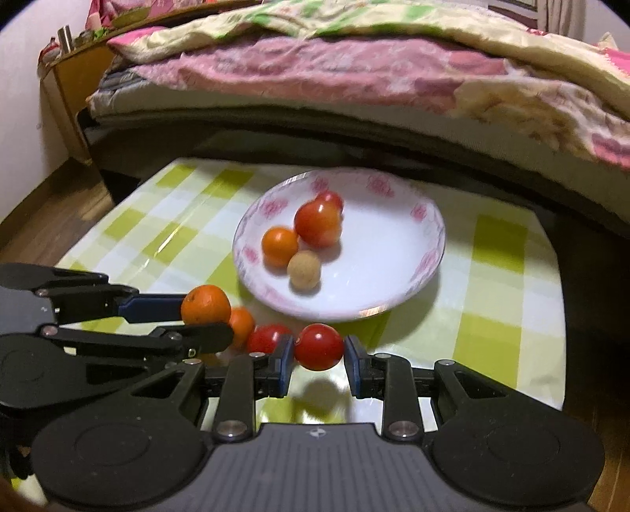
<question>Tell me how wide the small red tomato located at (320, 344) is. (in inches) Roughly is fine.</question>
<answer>1 in</answer>
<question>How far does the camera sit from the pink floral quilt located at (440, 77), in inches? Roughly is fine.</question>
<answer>8 in</answer>
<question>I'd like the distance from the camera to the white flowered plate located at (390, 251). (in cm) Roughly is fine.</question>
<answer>25 cm</answer>
